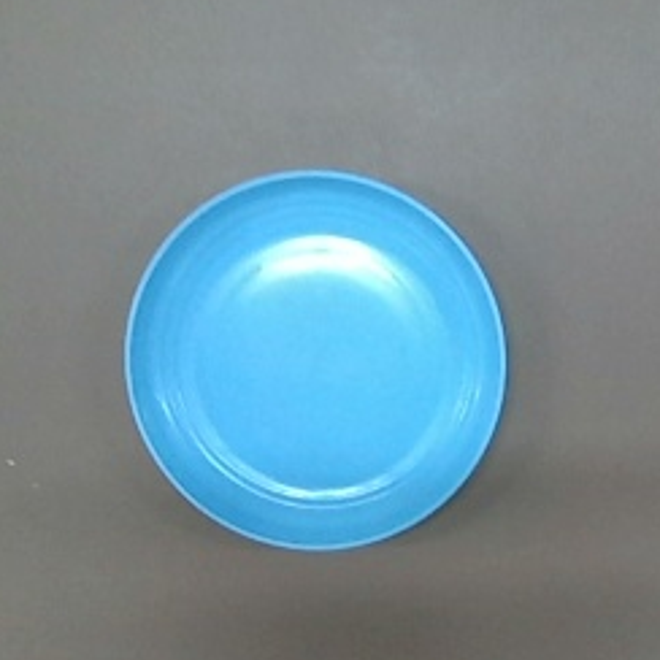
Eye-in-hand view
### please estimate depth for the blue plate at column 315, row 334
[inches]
21.9

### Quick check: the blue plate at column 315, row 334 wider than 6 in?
yes

